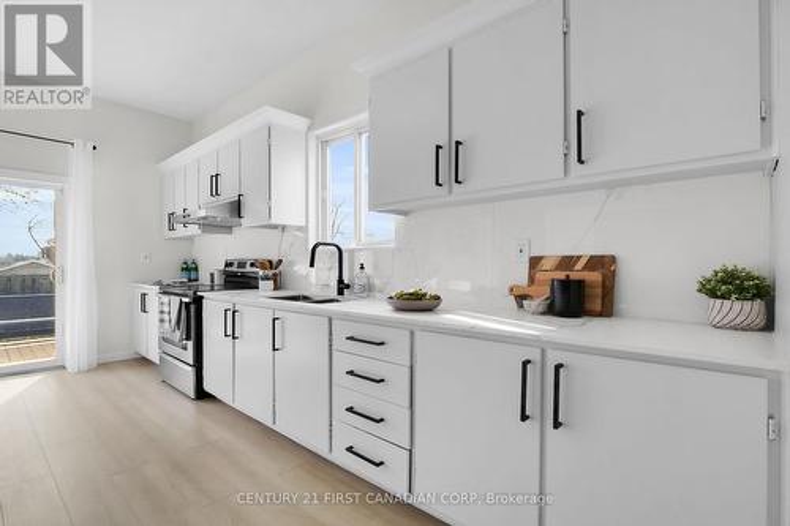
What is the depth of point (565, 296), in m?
1.678
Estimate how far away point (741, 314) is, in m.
1.324
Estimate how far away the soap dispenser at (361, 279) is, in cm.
274.6
